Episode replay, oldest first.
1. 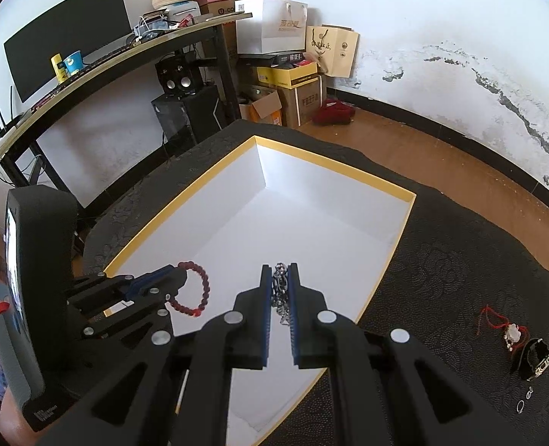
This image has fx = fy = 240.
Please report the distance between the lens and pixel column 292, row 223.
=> 35.6 cm
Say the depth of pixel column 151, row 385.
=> 4.3 cm
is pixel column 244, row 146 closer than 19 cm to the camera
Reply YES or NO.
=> NO
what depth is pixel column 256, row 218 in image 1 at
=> 37.1 cm
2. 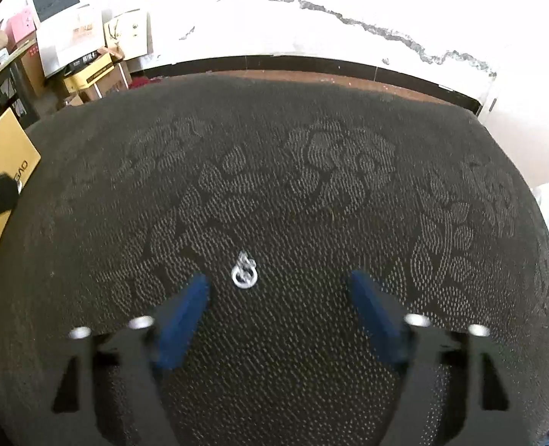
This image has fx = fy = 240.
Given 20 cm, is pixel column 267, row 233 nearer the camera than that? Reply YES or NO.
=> YES
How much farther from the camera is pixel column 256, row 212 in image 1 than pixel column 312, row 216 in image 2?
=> 23.7 cm
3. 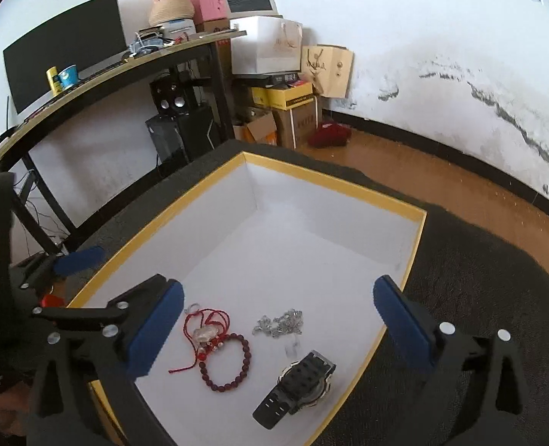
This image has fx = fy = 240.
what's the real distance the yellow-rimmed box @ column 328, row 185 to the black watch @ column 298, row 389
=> 20.4 cm
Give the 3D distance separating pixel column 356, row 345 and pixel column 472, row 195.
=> 124.8 cm
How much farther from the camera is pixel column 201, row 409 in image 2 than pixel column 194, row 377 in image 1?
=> 3.7 cm
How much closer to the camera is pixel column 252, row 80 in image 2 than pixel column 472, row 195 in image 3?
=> 68.1 cm
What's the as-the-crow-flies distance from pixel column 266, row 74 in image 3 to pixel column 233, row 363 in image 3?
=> 122.6 cm
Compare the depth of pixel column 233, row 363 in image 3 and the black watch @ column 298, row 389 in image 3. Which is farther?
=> pixel column 233, row 363 in image 3
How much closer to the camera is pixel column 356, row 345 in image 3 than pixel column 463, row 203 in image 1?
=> 64.4 cm
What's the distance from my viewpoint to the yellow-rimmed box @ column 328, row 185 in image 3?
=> 25.1 cm
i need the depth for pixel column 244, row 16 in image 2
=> 92.7 cm
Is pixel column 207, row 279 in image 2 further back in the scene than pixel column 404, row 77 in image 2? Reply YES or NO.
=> NO
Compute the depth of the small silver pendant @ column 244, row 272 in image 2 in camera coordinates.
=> 12.5 cm
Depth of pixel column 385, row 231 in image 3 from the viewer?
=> 23.6 cm
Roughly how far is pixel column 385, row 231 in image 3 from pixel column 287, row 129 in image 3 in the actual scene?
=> 115.4 cm
